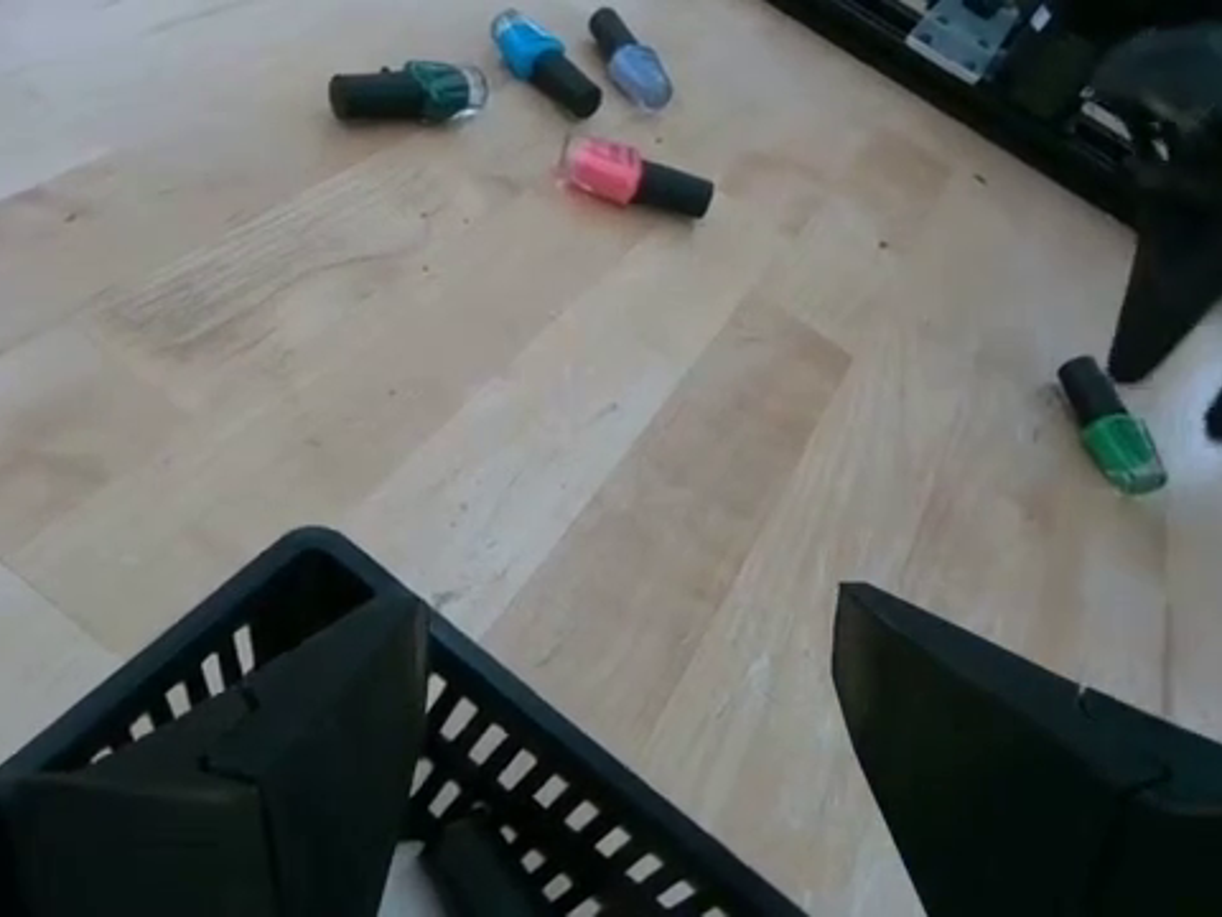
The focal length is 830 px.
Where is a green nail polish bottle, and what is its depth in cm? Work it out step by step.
Location: (1118, 444)
Edge pixels: (1077, 361), (1143, 493)
Span in pixels = sqrt((1143 - 1077)^2 + (493 - 361)^2) = 148 px
Physical span: about 6.2 cm
Distance from the camera = focal length * physical span / span in pixels = 830 * 6.2 / 148 = 34.8 cm
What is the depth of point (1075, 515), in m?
0.307
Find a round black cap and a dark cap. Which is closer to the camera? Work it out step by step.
Round black cap: pixel (558, 77), depth: about 35.3 cm
Dark cap: pixel (372, 98), depth: about 30.2 cm
Comparison: 30.2 < 35.3
Closer to the camera: dark cap
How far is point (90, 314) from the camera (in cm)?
22.2
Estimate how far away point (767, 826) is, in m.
0.198
